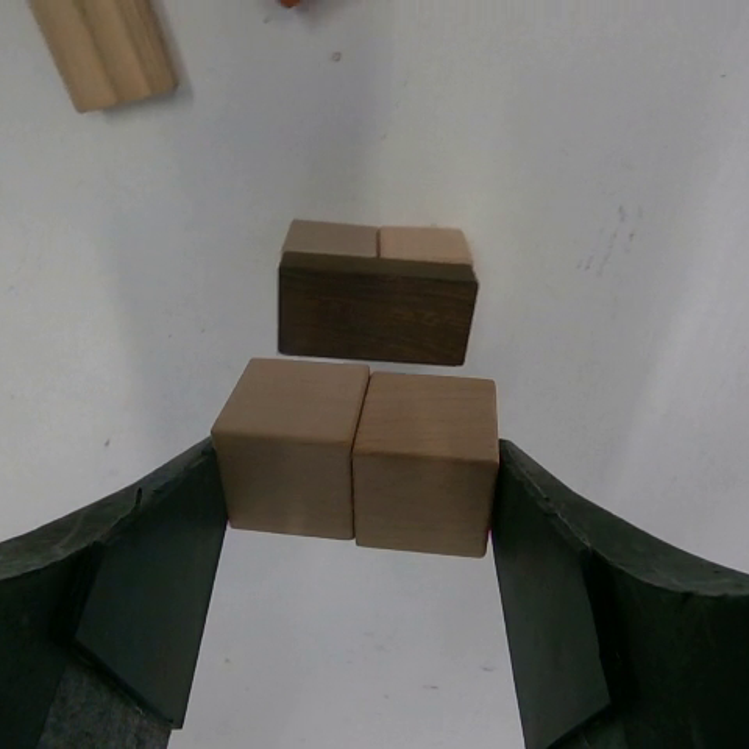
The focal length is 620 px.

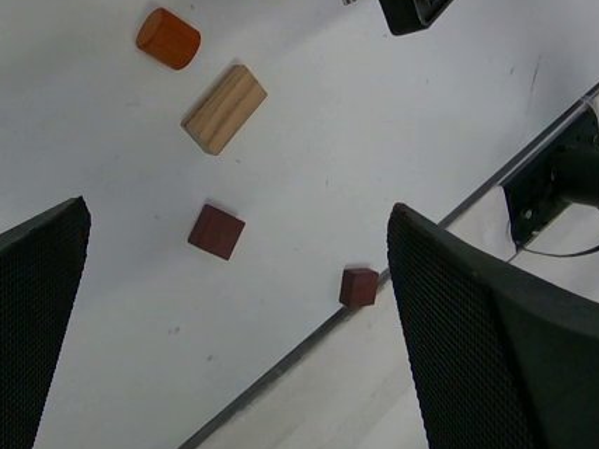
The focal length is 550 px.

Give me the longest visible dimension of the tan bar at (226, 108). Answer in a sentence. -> The estimated length of the tan bar at (226, 108) is 6.3 cm.
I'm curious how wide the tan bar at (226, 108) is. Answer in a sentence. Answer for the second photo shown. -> Side to side, the width of the tan bar at (226, 108) is about 3.2 cm.
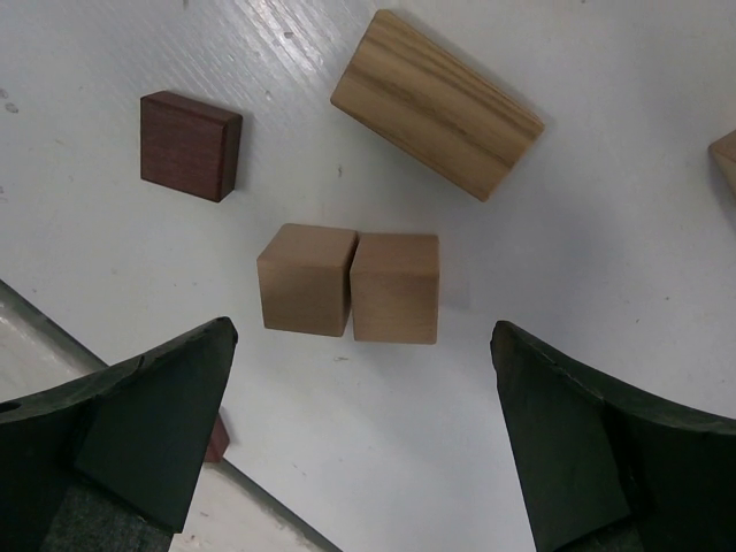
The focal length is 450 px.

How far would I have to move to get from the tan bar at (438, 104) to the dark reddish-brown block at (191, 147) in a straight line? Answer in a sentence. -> distance from the tan bar at (438, 104) to the dark reddish-brown block at (191, 147) is roughly 8.4 cm
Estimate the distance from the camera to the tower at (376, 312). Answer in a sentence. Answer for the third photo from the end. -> The range from the camera to the tower at (376, 312) is 18.8 cm.
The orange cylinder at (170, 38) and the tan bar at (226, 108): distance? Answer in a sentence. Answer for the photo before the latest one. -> The orange cylinder at (170, 38) and the tan bar at (226, 108) sit about 6.6 cm from each other.
